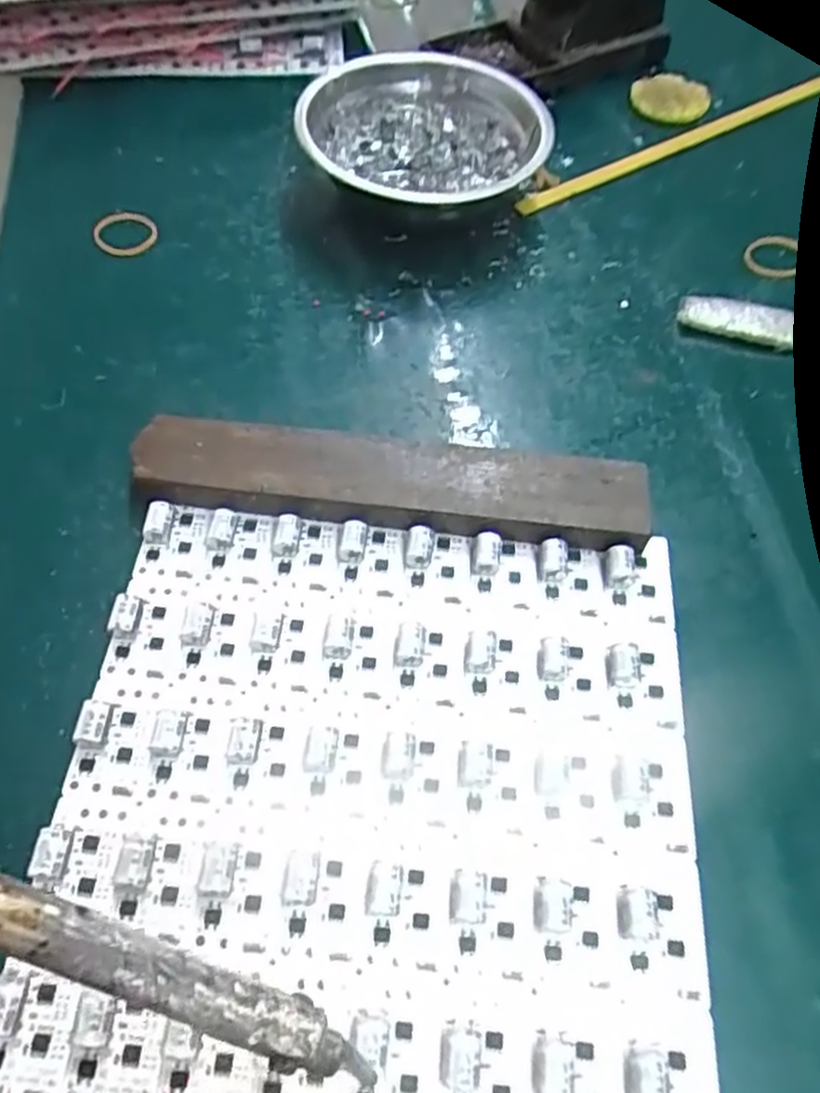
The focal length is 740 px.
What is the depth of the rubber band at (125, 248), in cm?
37.3
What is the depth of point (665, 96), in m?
0.430
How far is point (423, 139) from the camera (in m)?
0.359
